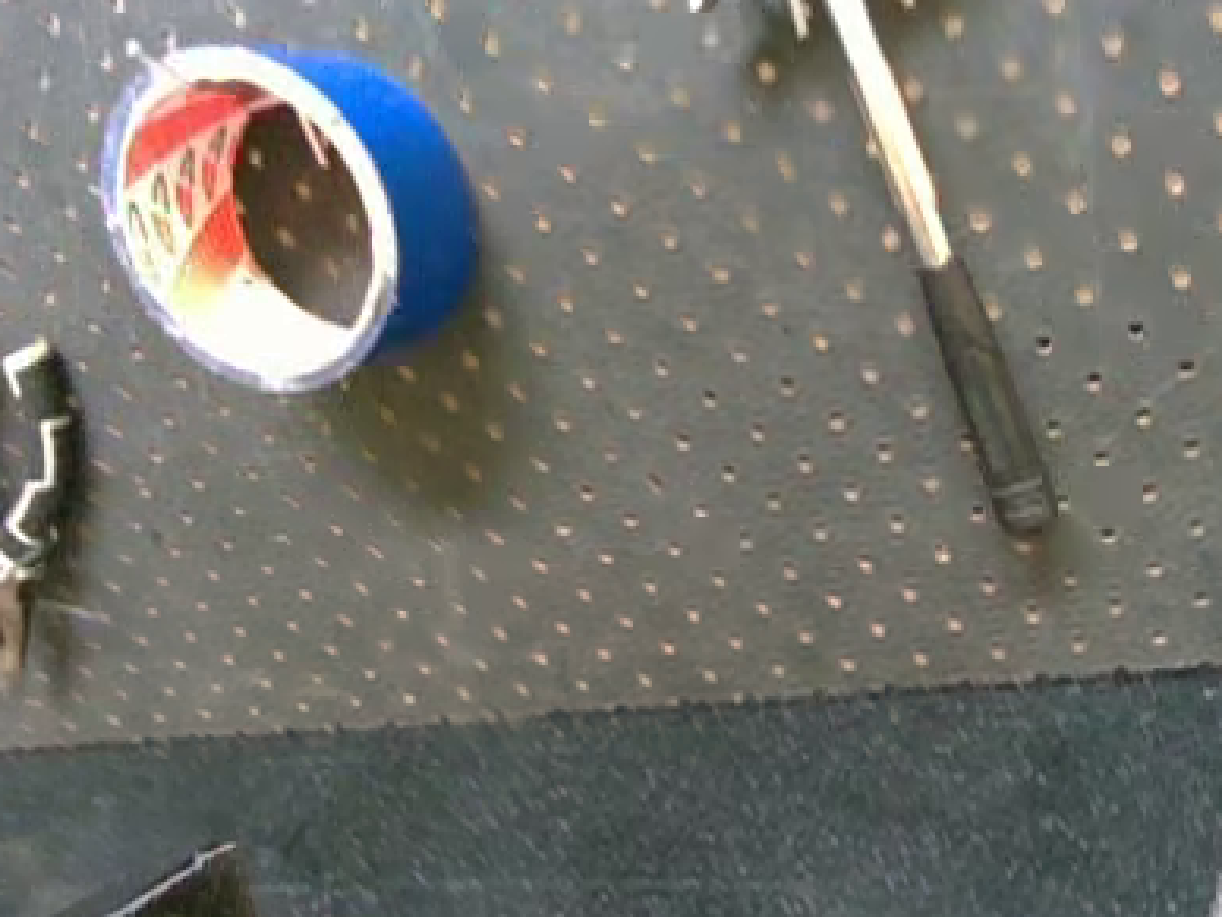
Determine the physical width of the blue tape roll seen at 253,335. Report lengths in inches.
4.1 in
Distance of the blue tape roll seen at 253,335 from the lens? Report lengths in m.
0.330 m
